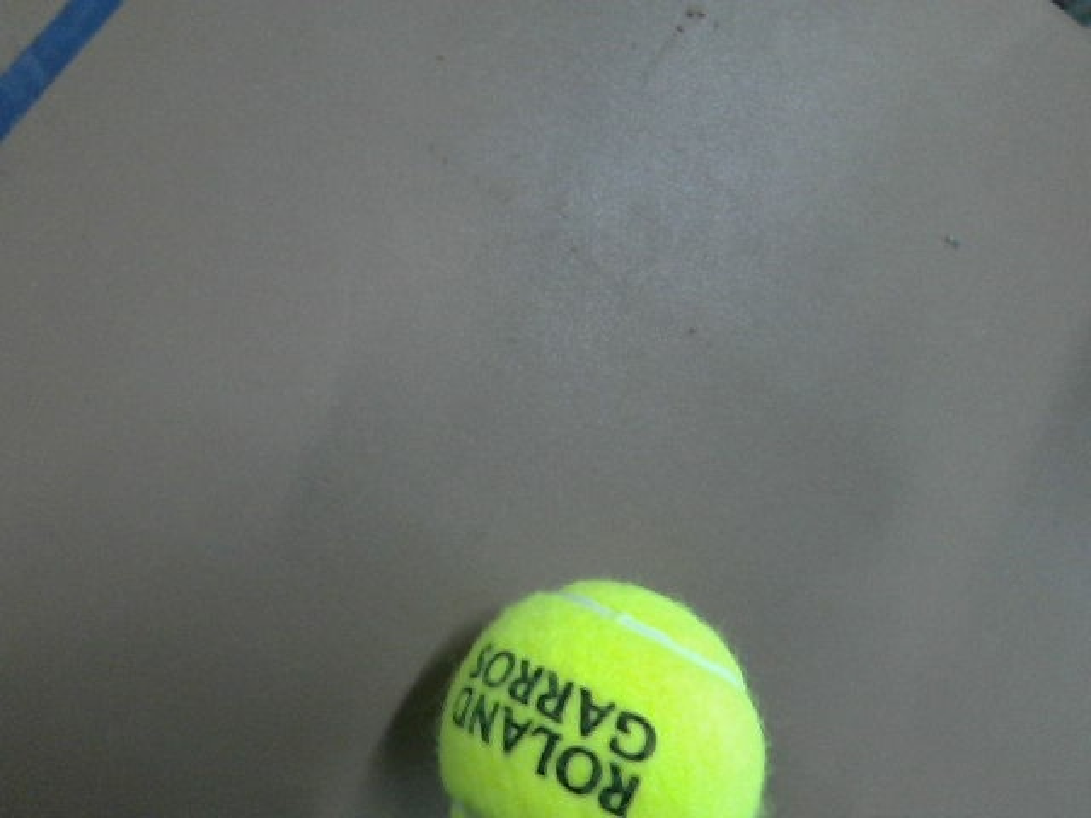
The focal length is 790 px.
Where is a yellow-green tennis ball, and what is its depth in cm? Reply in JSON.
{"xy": [597, 702], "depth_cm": 14.8}
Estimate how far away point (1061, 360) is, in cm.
23.9
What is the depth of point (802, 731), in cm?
21.3
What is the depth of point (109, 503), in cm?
18.9
